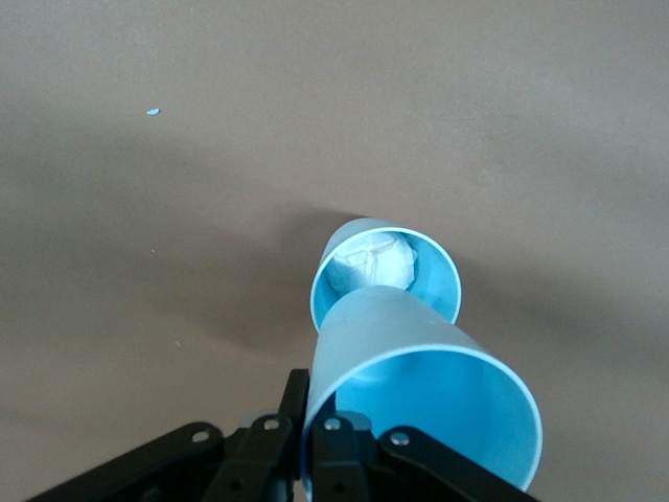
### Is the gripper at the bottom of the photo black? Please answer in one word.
Yes

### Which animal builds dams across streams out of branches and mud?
The beaver

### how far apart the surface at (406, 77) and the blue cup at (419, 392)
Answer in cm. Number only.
18.4

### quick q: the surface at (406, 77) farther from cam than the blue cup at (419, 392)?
Yes

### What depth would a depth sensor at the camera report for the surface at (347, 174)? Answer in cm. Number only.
26.3

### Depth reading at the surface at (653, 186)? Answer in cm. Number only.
27.8

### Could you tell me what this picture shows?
Two light blue cups sit on a plain greyish-brown surface, one with something white and crumpled inside, while a black gripper reaches in at the nearer one.

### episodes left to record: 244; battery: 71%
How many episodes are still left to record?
There are 244 episodes left to record.

